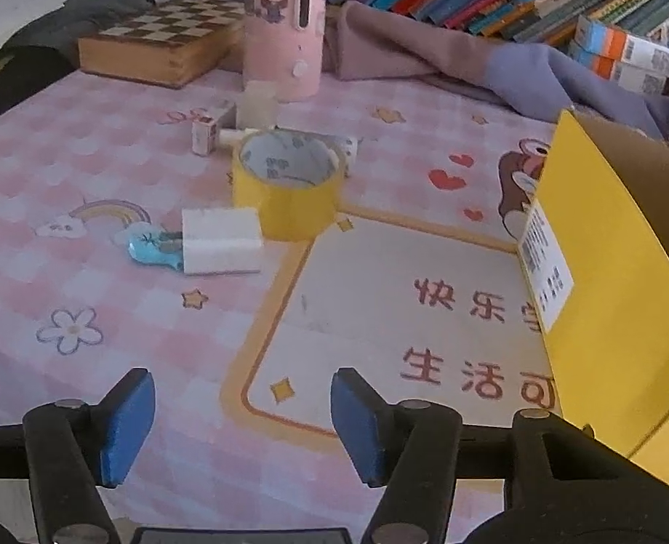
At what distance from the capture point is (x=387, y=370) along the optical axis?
30.8 centimetres

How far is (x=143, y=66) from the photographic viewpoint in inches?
21.82

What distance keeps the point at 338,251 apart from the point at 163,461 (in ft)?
0.608

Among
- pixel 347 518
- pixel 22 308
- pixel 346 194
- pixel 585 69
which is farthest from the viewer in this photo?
pixel 585 69

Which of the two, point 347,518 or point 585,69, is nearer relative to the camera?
point 347,518

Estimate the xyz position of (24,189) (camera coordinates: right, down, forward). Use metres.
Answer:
(-0.254, -0.068, 0.394)

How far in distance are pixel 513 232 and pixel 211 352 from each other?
10.31 inches

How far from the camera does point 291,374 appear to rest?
0.296 metres

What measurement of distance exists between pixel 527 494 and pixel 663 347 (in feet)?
0.598

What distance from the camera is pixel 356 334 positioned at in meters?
0.324

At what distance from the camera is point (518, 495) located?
68mm

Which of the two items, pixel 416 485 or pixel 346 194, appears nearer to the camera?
pixel 416 485

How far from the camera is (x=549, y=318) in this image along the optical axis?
13.09 inches

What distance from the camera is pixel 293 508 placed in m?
0.262

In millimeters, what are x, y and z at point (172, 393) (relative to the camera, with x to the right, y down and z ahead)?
(-84, 65, 275)

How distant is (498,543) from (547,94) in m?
0.656

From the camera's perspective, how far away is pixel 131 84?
0.564m
